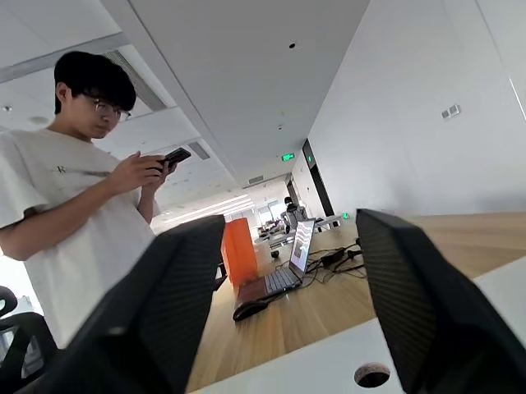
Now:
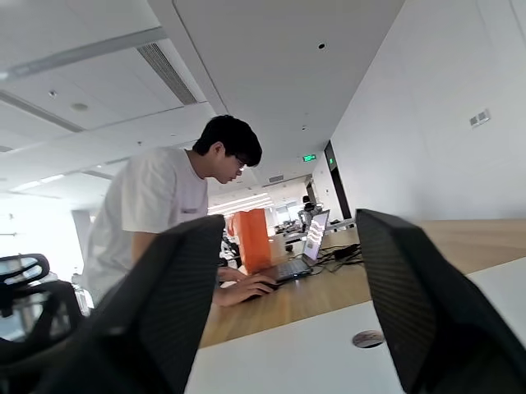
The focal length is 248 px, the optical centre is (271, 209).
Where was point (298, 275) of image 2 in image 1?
[288, 289]
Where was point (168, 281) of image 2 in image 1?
on the gripper
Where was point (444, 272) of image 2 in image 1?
on the gripper
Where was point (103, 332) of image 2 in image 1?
on the gripper
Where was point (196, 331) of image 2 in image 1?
on the gripper
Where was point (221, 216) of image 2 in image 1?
on the gripper
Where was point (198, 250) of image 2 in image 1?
on the gripper
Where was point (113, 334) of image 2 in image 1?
on the gripper
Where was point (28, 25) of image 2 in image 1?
out of view
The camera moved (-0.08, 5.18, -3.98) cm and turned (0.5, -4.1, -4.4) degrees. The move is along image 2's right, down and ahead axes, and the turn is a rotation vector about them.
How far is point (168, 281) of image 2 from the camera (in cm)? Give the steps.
In image 1: it moves with the camera, so can't triangulate
Depth by eye ≈ 6.3 cm
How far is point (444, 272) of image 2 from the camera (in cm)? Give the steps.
In image 1: it moves with the camera, so can't triangulate
Depth by eye ≈ 6.4 cm
